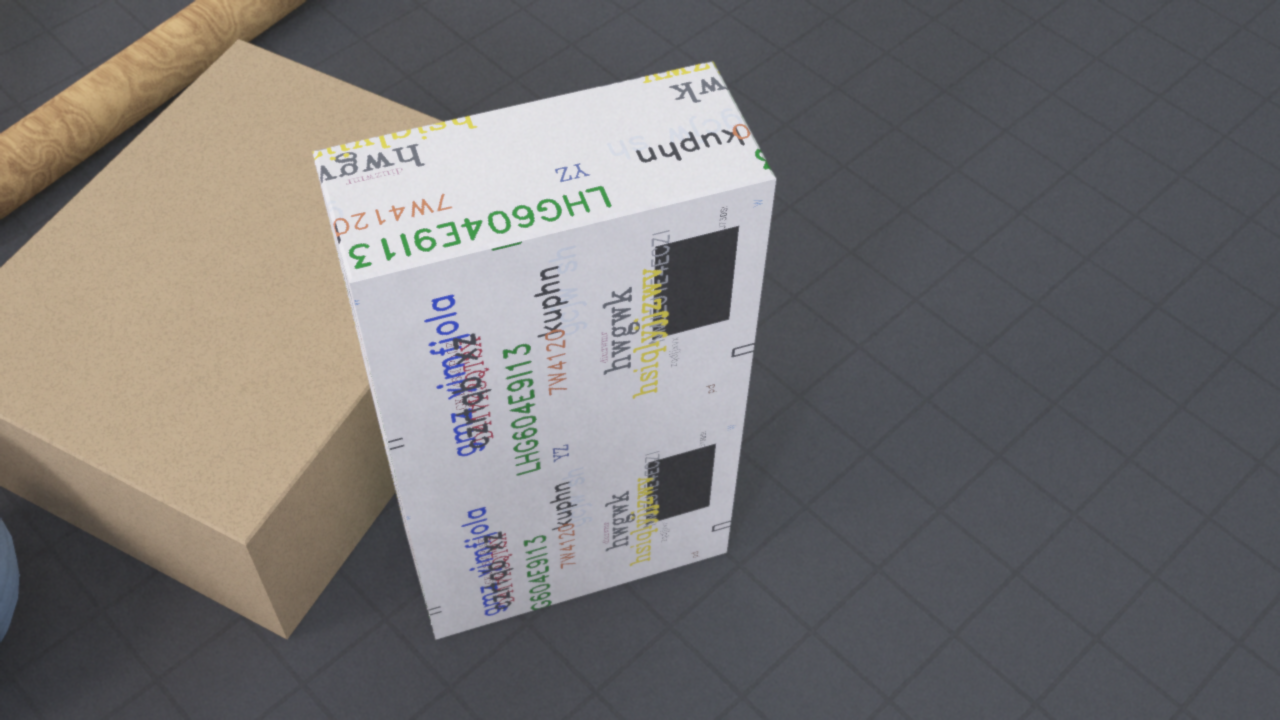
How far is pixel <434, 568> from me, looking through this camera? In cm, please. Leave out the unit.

40.2

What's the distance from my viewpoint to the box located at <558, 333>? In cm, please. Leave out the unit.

33.4

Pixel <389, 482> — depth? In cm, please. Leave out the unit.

46.0

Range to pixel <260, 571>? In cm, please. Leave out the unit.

40.2

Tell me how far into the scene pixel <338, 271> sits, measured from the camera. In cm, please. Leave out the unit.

44.4

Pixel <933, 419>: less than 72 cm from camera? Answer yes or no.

Yes

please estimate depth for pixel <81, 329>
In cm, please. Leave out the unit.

42.9

